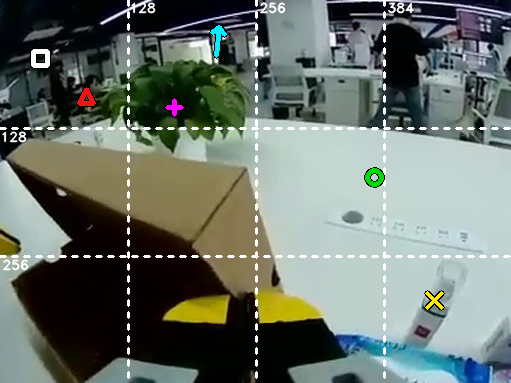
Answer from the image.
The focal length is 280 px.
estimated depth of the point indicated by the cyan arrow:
5.33 meters.
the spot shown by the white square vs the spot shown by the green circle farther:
The spot shown by the white square.
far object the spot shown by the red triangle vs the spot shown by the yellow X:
The spot shown by the red triangle.
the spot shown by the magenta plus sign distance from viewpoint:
0.60 meters.
